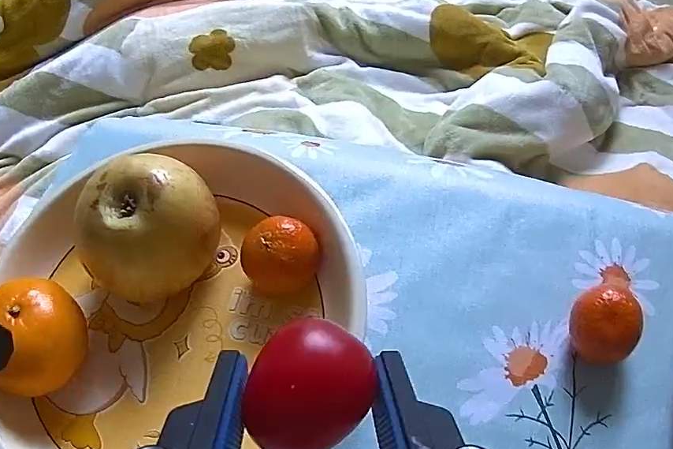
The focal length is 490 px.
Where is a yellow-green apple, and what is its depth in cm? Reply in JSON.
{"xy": [145, 236], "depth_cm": 20.1}
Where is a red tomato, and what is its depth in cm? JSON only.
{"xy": [308, 387], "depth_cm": 10.1}
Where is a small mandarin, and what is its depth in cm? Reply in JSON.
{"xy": [280, 256], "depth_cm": 21.4}
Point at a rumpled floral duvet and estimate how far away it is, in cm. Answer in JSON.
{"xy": [345, 24], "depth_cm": 61.4}
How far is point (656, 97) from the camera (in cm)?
55.5
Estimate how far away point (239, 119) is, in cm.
54.8
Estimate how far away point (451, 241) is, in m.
0.249
